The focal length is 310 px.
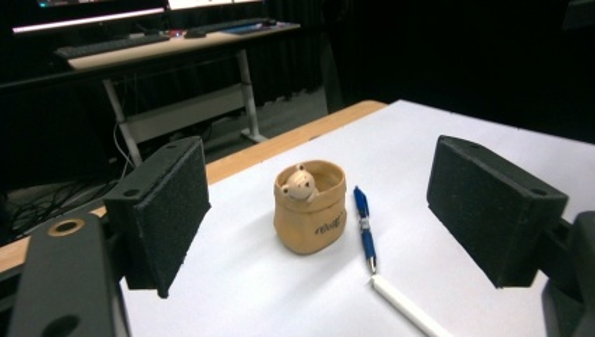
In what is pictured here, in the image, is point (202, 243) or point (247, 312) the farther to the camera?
point (202, 243)

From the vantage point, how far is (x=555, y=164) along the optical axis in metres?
0.450

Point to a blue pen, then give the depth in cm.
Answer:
(364, 226), 35.9 cm

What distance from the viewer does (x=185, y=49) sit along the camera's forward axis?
1.142 meters

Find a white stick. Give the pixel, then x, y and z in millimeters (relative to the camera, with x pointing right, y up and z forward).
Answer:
(410, 308), at (99, -123, 266)

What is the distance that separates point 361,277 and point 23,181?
1.978 meters

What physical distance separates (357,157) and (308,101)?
2.317m

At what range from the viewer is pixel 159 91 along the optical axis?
1893mm

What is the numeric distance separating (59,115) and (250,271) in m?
1.633

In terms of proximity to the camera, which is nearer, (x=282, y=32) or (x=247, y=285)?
(x=247, y=285)

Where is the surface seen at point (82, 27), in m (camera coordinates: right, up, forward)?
(-0.961, 0.630, 1.347)

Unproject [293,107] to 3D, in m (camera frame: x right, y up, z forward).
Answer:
(-0.032, 0.535, 2.666)

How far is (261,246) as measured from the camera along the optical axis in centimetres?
36.0

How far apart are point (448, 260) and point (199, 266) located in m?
0.270

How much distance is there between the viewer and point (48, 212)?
1.572 meters

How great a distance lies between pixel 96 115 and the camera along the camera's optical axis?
160.8cm

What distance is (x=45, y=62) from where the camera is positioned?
53.83 inches

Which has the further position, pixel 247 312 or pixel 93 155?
pixel 93 155

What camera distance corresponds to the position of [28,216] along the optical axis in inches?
61.18
